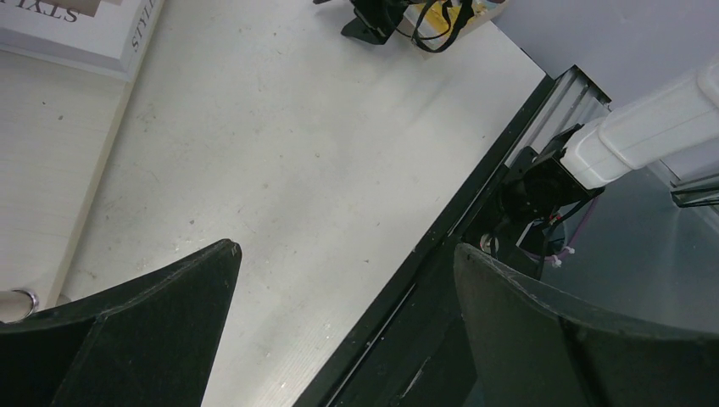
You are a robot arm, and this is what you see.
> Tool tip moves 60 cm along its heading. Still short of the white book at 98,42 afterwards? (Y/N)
N.
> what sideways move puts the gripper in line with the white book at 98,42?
23.7 cm to the left.
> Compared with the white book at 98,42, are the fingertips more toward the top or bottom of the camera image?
Bottom.
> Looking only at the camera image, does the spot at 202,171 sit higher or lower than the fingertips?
Higher.
